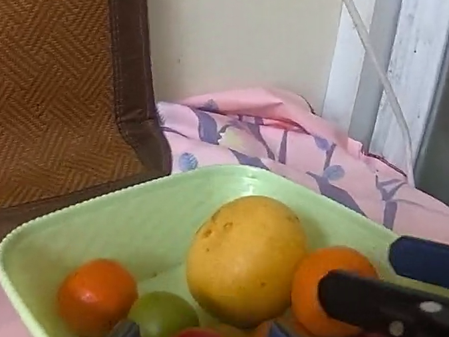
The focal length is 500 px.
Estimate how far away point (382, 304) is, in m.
0.159
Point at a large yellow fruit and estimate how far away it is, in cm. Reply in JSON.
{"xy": [245, 255], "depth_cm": 22.3}
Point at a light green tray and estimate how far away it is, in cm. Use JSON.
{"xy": [145, 228], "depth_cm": 27.6}
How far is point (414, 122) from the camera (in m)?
0.490
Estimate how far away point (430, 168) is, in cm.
51.1
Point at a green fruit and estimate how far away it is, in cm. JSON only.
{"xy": [159, 315], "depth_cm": 19.4}
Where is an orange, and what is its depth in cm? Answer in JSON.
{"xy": [97, 294], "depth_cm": 22.2}
